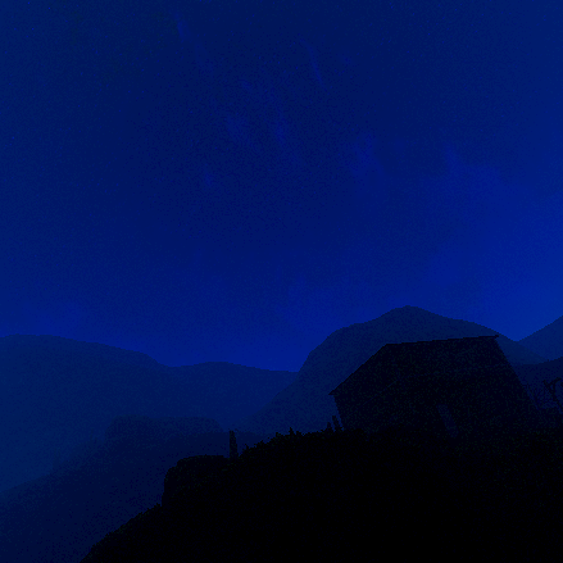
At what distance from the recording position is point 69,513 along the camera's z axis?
46360mm

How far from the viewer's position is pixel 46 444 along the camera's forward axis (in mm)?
77171

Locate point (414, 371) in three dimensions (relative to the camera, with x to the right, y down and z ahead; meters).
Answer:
(8.52, 5.48, 26.85)

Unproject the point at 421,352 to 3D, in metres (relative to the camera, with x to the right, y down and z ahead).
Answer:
(9.35, 4.47, 27.96)

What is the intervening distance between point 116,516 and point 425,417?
35.3 meters

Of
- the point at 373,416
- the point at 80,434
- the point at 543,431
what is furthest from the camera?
the point at 80,434

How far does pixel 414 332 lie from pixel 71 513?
52.4 meters

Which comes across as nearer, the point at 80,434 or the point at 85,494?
the point at 85,494

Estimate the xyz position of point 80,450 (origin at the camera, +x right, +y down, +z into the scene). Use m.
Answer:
(-29.50, 24.26, 63.91)

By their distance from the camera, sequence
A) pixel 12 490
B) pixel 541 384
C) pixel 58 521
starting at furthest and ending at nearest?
pixel 12 490
pixel 58 521
pixel 541 384

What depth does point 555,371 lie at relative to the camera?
43721mm

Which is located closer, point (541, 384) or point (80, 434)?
point (541, 384)

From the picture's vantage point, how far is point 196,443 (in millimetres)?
52683

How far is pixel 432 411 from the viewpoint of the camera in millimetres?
25395

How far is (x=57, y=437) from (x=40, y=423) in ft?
20.0

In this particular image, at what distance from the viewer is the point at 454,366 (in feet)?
92.9

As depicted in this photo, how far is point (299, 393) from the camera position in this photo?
73.6 meters

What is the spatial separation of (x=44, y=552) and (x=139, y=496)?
30.3 ft

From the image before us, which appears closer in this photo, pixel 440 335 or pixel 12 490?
pixel 12 490

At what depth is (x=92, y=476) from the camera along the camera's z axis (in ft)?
165

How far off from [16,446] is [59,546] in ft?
141

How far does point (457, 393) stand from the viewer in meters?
27.1

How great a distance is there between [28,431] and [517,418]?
84.1m
